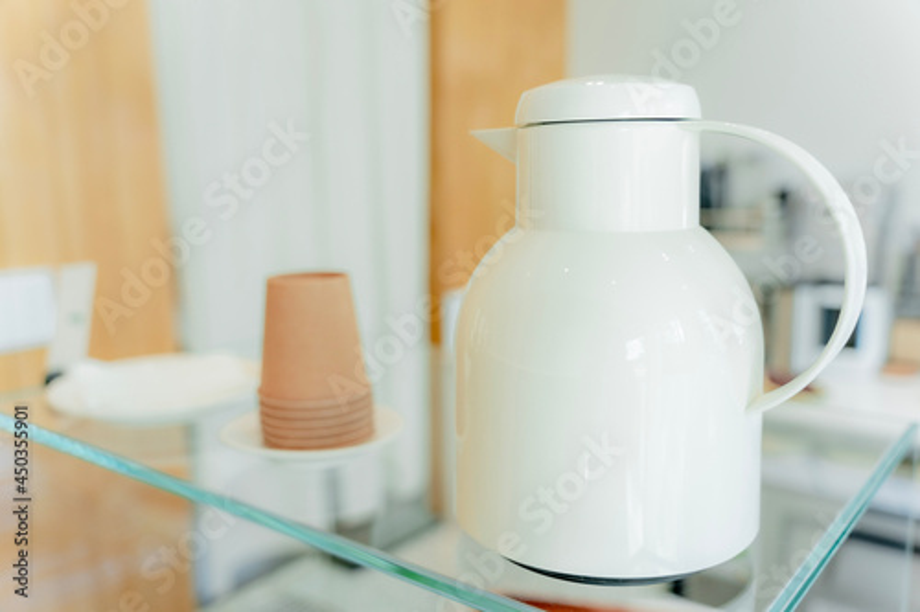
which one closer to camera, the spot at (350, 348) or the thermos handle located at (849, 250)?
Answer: Comparing how far the spot at (350, 348) and the thermos handle located at (849, 250) are from the camera, the nearer is the thermos handle located at (849, 250).
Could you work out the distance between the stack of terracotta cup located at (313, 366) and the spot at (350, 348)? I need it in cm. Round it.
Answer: The distance of the stack of terracotta cup located at (313, 366) from the spot at (350, 348) is about 3 cm.
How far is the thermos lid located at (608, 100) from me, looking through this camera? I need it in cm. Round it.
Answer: Seen from the camera, the thermos lid located at (608, 100) lies at a depth of 49 cm.
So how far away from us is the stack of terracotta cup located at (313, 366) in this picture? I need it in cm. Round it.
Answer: From the viewpoint of this photo, the stack of terracotta cup located at (313, 366) is 68 cm away.
